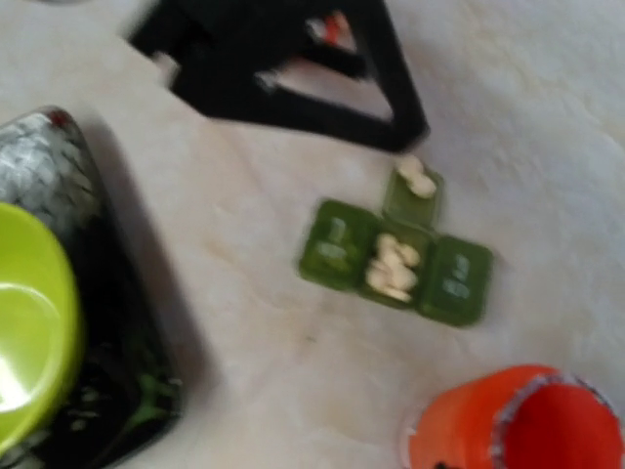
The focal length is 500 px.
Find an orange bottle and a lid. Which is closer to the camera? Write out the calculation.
Orange bottle: pixel (530, 415), depth: about 12.5 cm
Lid: pixel (452, 300), depth: about 21.8 cm
Comparison: 12.5 < 21.8
Closer to the camera: orange bottle
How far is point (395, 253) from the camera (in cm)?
24.1
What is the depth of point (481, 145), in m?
0.283
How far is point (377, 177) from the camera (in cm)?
27.3
